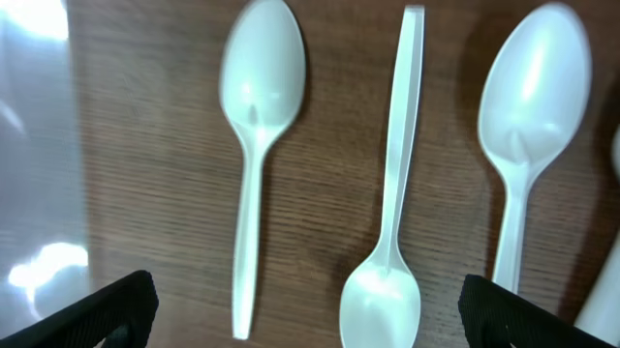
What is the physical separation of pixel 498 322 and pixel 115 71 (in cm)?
17.6

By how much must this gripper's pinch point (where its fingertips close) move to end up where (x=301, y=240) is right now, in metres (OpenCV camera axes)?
(-0.002, -0.002, 0.060)

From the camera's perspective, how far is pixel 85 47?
0.146 m

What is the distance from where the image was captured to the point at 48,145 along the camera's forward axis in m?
0.158

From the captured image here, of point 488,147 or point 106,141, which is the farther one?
point 106,141

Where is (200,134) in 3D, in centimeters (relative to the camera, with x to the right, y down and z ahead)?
(-5.1, -1.8, 14.9)

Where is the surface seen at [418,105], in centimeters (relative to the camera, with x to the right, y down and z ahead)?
(4.9, -2.9, 13.6)

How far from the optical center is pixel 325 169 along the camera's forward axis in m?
0.146

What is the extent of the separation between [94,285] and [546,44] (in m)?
0.240

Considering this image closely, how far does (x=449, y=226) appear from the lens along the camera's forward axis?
14.6 centimetres

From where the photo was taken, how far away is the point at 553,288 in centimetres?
14.7

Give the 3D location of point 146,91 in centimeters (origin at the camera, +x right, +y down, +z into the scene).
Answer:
(-7.6, -3.8, 14.7)

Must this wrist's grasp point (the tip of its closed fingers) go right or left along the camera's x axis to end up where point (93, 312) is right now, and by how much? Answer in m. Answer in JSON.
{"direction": "left", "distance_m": 0.047}

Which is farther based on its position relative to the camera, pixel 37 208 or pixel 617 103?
pixel 37 208

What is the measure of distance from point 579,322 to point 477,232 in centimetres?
6.4

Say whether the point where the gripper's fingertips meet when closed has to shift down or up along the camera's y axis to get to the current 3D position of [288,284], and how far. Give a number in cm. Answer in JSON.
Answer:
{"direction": "down", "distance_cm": 2.3}

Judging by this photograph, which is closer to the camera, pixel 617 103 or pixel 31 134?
pixel 617 103

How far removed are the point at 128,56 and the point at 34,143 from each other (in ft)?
0.230

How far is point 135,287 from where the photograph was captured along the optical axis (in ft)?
0.276

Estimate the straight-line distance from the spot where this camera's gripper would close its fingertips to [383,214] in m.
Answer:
0.063

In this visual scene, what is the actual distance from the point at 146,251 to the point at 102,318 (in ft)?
0.336

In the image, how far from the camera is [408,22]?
0.422 ft

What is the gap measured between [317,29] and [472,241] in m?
0.119

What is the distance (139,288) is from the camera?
87mm

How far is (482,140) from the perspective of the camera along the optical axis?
0.418 feet
